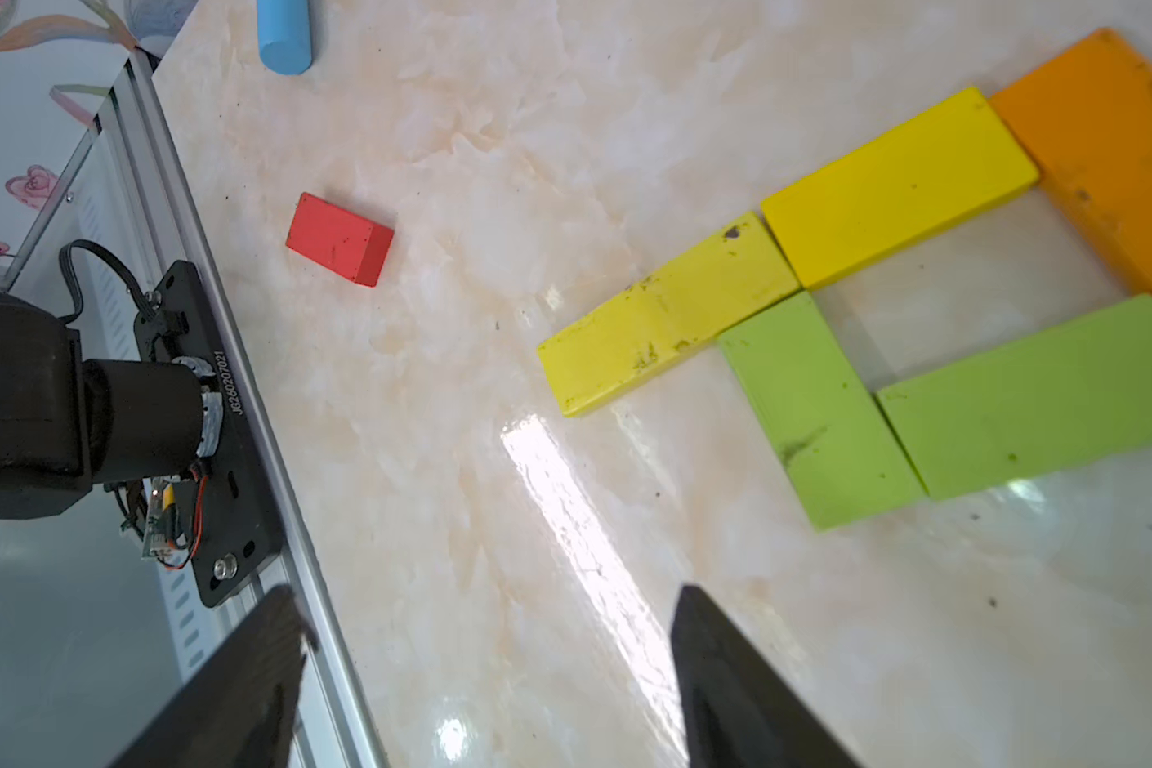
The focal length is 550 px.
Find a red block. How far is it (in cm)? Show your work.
Pixel: (340, 239)
Edge pixels: (327, 267), (351, 211)
Size in pixels = √((351 - 327)² + (267 - 211)²) = 61 px
True size ≈ 2.9 cm
Distance = focal length × true size / size in pixels = 550 × 2.9 / 61 = 26.1 cm
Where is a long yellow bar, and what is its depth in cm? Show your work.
Pixel: (732, 277)
Edge pixels: (550, 384), (778, 248)
Size in pixels = √((778 - 550)² + (384 - 248)²) = 265 px
True size ≈ 8.8 cm
Distance = focal length × true size / size in pixels = 550 × 8.8 / 265 = 18.3 cm
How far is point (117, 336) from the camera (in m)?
0.412
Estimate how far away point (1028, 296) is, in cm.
15.2
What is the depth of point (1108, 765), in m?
0.134
